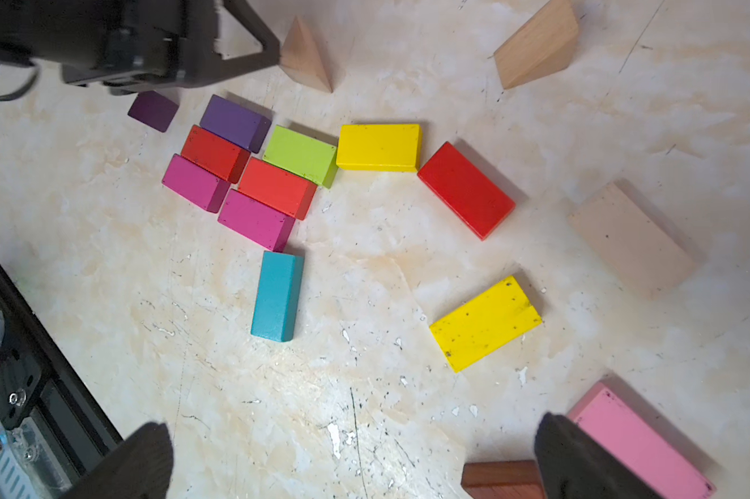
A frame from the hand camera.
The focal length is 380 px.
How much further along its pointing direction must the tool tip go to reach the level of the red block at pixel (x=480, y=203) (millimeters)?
approximately 165 millimeters
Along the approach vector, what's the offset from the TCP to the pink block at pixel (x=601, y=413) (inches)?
approximately 3.2 inches
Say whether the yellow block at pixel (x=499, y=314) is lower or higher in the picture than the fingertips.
higher
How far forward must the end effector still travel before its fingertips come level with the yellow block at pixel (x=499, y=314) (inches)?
approximately 4.9 inches
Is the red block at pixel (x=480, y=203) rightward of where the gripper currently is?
yes
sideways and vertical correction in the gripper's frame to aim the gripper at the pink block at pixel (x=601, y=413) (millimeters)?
136 millimeters to the right, 93 millimeters down
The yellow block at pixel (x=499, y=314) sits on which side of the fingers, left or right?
right
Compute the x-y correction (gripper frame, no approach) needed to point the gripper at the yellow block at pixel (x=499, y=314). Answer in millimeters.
89 millimeters to the right, 64 millimeters down
